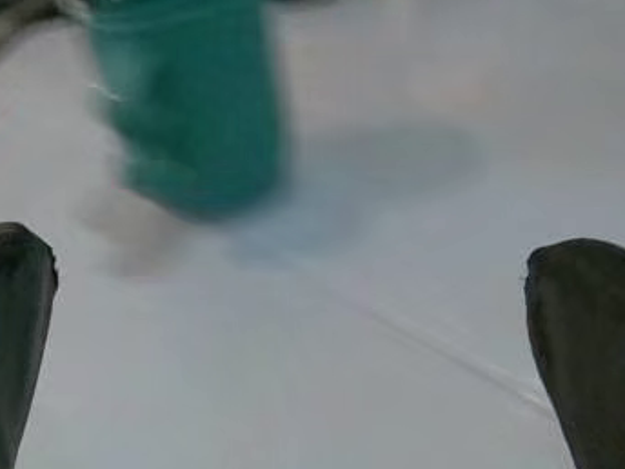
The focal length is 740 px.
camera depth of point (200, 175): 12.5 in
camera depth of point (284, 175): 14.2 in
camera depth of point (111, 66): 11.6 in
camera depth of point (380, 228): 12.1 in
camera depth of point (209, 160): 12.3 in
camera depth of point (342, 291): 10.8 in
